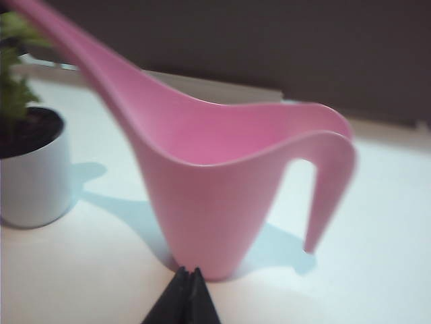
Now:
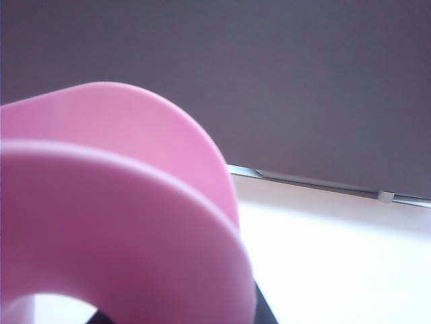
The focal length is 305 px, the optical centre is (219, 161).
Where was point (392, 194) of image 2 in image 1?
[426, 125]
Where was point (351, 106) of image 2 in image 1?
[400, 59]
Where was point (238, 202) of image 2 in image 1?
hidden
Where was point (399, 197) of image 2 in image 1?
out of view
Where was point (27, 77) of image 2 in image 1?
[154, 39]
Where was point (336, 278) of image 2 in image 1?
[374, 176]
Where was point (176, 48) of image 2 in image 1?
[267, 16]
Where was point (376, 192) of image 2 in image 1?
[413, 124]
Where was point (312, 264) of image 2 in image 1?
[360, 168]
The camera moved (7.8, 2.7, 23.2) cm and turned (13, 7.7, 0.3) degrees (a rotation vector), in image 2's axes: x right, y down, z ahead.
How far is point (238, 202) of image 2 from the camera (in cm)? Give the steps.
Match in image 1: hidden, so can't triangulate
Depth by eye: about 47.6 cm
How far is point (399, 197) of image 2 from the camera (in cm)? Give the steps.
Match in image 1: out of view, so can't triangulate
Depth by eye: about 54.5 cm
